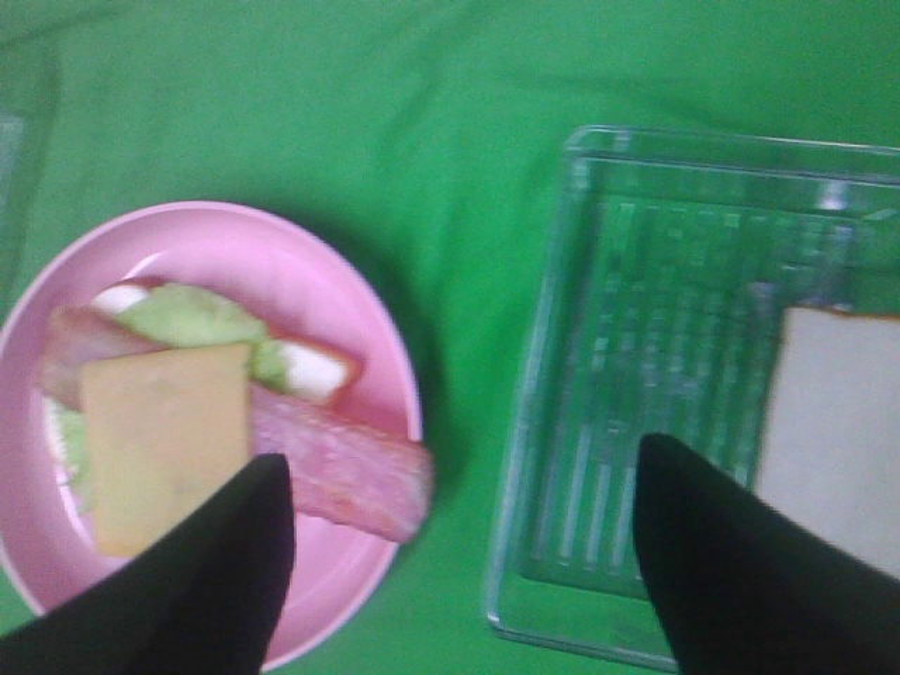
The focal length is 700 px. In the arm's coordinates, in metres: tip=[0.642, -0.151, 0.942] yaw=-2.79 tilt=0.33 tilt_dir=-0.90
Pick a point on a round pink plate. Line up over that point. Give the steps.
Round pink plate: at (239, 252)
Where the gripper would land: (488, 356)
Offset right in the image ~ -0.117 m
Offset up in the image ~ 0.048 m
Image right, in the arm's axes = (cos(yaw), sin(yaw)) = (cos(-2.79), sin(-2.79)) = (-0.939, -0.344)
Image up, in the arm's axes = (-sin(yaw), cos(yaw)) = (0.344, -0.939)
Move = offset right * image right + offset up * image up = -0.117 * (-0.939, -0.344) + 0.048 * (0.344, -0.939) = (0.126, -0.005) m
Goal = tip + move = (0.642, -0.151) + (0.126, -0.005) = (0.768, -0.156) m
Distance to move = sqrt(0.126**2 + (-0.005)**2) = 0.126 m
Lined up before moving (within 0.02 m)? 0.126 >= 0.02, so no
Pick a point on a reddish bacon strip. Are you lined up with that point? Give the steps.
Reddish bacon strip: at (360, 477)
Where the gripper would land: (488, 356)
Offset right in the image ~ -0.053 m
Offset up in the image ~ -0.048 m
Image right, in the arm's axes = (cos(yaw), sin(yaw)) = (cos(-2.79), sin(-2.79)) = (-0.939, -0.344)
Image up, in the arm's axes = (-sin(yaw), cos(yaw)) = (0.344, -0.939)
Move = offset right * image right + offset up * image up = -0.053 * (-0.939, -0.344) + (-0.048) * (0.344, -0.939) = (0.033, 0.063) m
Goal = tip + move = (0.642, -0.151) + (0.033, 0.063) = (0.675, -0.088) m
Distance to move = sqrt(0.033**2 + 0.063**2) = 0.071 m
Lined up (within 0.02 m)? 0.071 >= 0.02, so no
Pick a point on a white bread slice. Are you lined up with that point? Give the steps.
White bread slice: at (830, 456)
Where the gripper would land: (488, 356)
Offset right in the image ~ 0.147 m
Offset up in the image ~ -0.039 m
Image right, in the arm's axes = (cos(yaw), sin(yaw)) = (cos(-2.79), sin(-2.79)) = (-0.939, -0.344)
Image up, in the arm's axes = (-sin(yaw), cos(yaw)) = (0.344, -0.939)
Move = offset right * image right + offset up * image up = 0.147 * (-0.939, -0.344) + (-0.039) * (0.344, -0.939) = (-0.151, -0.014) m
Goal = tip + move = (0.642, -0.151) + (-0.151, -0.014) = (0.491, -0.165) m
Distance to move = sqrt((-0.151)**2 + (-0.014)**2) = 0.152 m
Lined up (within 0.02 m)? 0.152 >= 0.02, so no
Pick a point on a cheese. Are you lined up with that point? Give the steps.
Cheese: at (166, 415)
Where the gripper would land: (488, 356)
Offset right in the image ~ -0.140 m
Offset up in the image ~ -0.024 m
Image right, in the arm's axes = (cos(yaw), sin(yaw)) = (cos(-2.79), sin(-2.79)) = (-0.939, -0.344)
Image up, in the arm's axes = (-sin(yaw), cos(yaw)) = (0.344, -0.939)
Move = offset right * image right + offset up * image up = -0.140 * (-0.939, -0.344) + (-0.024) * (0.344, -0.939) = (0.123, 0.071) m
Goal = tip + move = (0.642, -0.151) + (0.123, 0.071) = (0.765, -0.080) m
Distance to move = sqrt(0.123**2 + 0.071**2) = 0.142 m
Lined up (within 0.02 m)? 0.142 >= 0.02, so no
